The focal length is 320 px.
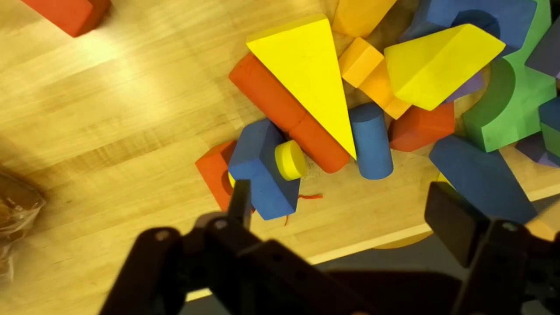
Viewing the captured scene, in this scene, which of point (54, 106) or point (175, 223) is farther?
point (175, 223)

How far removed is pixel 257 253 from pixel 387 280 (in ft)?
0.122

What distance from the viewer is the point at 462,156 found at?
33.9cm

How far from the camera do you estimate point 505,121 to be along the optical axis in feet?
1.085

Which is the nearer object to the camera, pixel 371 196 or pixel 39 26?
pixel 39 26

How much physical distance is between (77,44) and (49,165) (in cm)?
15.8

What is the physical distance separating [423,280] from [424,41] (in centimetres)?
22.4

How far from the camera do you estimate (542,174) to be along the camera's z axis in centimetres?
41.6

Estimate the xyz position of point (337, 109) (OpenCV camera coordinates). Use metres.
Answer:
(0.055, -0.047, 0.310)

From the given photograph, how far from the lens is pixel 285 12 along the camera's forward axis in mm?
304

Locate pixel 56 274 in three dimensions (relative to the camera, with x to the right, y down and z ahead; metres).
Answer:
(-0.335, 0.176, 0.481)

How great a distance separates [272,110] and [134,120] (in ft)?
0.518

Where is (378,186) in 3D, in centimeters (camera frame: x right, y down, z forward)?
(12.8, 3.7, 41.8)

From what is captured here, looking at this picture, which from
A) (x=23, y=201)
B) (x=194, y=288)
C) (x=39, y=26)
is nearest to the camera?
(x=194, y=288)

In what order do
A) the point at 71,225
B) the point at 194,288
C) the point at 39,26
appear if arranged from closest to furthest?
the point at 194,288 < the point at 39,26 < the point at 71,225

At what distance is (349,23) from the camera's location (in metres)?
0.300

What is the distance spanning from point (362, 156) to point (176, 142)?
0.212m

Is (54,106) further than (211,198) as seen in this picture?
No

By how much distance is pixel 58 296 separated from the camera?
0.508 m

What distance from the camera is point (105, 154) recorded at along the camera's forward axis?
14.79 inches

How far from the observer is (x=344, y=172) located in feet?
1.327

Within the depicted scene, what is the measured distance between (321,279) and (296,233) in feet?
1.269

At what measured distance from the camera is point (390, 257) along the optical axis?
1789 mm
